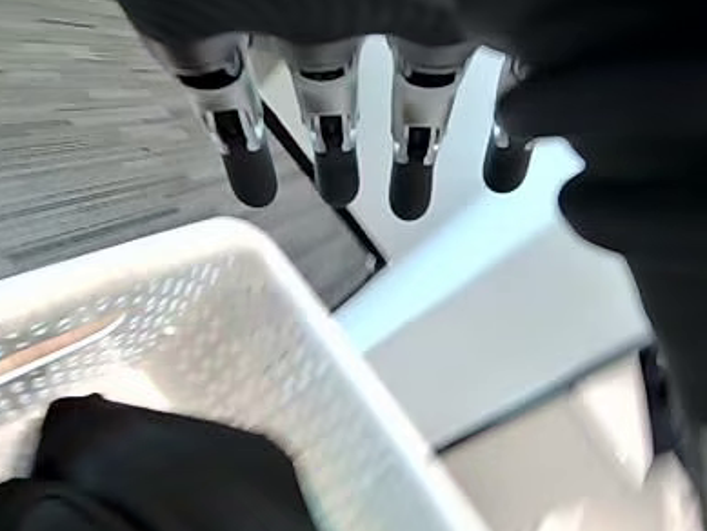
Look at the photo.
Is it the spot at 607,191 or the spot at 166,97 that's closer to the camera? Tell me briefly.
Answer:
Closer: the spot at 607,191
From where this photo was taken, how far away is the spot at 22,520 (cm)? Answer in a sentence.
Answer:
The depth is 20cm.
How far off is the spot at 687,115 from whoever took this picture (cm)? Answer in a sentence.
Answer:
It's about 5cm away.
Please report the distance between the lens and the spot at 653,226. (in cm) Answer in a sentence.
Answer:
The camera is 7cm from the spot at 653,226.
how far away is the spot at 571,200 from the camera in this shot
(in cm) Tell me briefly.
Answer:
Close to 8cm.
